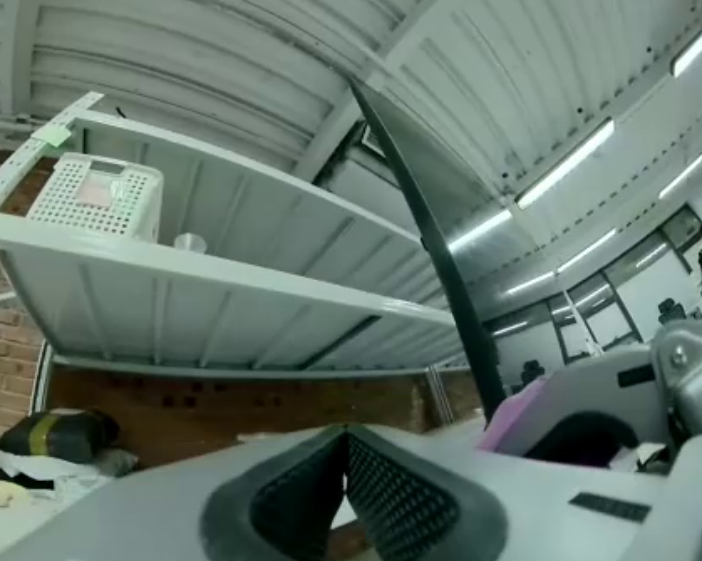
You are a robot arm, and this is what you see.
Input: how far away is the point at [319, 153] from the point at [320, 407]
In inches, please. Answer in JSON.
Output: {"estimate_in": 56.2}
Input: How far from the camera would you say the point at [138, 108] is? In inches, please. Answer in JSON.
Output: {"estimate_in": 40.6}
Input: Does the camera see the point at [342, 270] from a shorter distance than the point at [265, 169]? Answer in JSON.
Output: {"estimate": false}
Input: Order the point at [270, 156] and the point at [136, 392] by distance to the camera: which is closest? Answer in JSON.
Output: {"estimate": "point at [136, 392]"}
Input: Where along the depth axis is the point at [319, 153], counting from the camera? In inches, please. Answer in JSON.
Output: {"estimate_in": 57.4}
